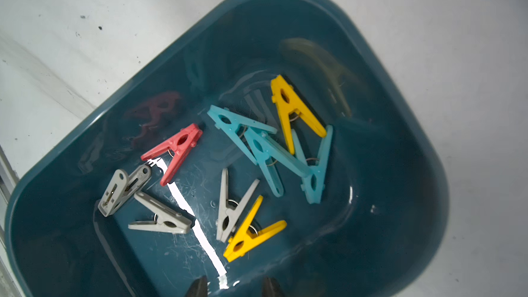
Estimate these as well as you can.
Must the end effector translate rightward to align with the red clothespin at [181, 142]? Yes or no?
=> No
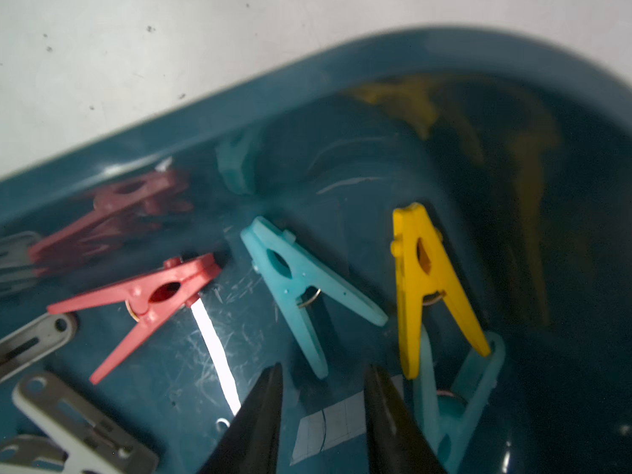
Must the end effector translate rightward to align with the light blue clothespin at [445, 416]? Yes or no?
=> Yes
